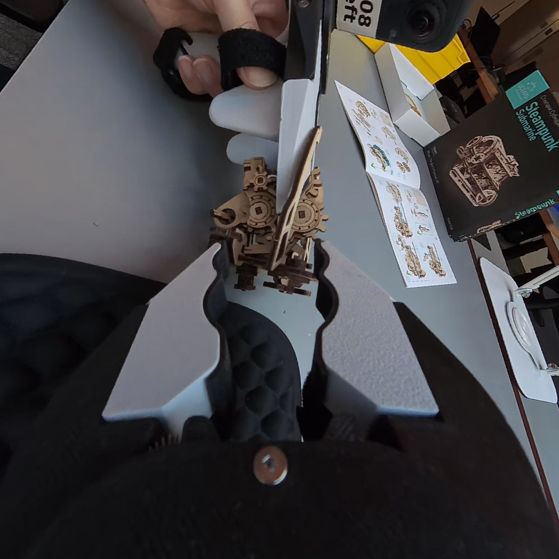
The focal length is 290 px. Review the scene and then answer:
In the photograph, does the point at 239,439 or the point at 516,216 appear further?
the point at 516,216

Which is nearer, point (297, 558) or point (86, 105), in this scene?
point (297, 558)

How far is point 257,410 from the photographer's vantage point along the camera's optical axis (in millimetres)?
154

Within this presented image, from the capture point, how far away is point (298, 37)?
0.446 ft

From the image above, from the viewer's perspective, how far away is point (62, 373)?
0.360 feet

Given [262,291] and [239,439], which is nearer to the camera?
[239,439]

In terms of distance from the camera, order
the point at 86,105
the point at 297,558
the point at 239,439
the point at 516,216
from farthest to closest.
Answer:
1. the point at 516,216
2. the point at 86,105
3. the point at 239,439
4. the point at 297,558

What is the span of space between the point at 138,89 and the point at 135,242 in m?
0.12

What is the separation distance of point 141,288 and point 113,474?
0.325 ft

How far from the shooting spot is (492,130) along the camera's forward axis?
42.8 cm

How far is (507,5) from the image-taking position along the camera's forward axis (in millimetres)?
4426

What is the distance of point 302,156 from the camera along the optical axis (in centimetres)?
14.1

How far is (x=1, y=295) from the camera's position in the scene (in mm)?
105

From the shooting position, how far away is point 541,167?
372 mm

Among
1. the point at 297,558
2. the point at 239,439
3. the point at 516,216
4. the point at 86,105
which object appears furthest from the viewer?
the point at 516,216

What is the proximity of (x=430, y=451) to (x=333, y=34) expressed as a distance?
582 mm

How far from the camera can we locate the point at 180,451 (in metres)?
0.05

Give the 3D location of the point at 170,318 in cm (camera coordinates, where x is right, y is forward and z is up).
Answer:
(-3.3, 8.7, -1.2)

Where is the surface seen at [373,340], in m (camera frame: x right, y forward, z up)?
(0.026, 0.080, -0.017)

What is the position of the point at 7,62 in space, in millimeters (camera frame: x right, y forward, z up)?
(-808, 806, 646)

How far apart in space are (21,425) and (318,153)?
12.03 inches

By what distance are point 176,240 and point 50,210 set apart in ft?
0.20

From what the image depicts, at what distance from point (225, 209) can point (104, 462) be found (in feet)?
0.40
